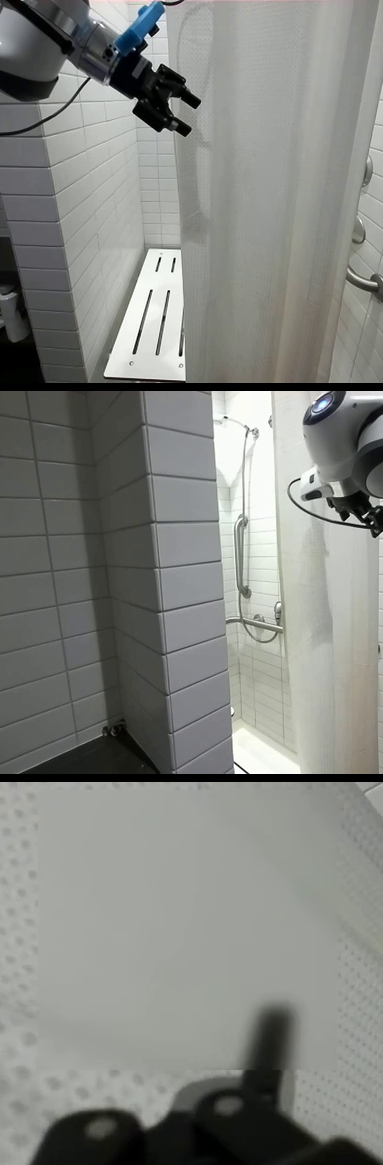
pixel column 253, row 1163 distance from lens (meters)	0.100
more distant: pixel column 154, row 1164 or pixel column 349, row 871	pixel column 349, row 871
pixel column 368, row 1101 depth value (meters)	0.535
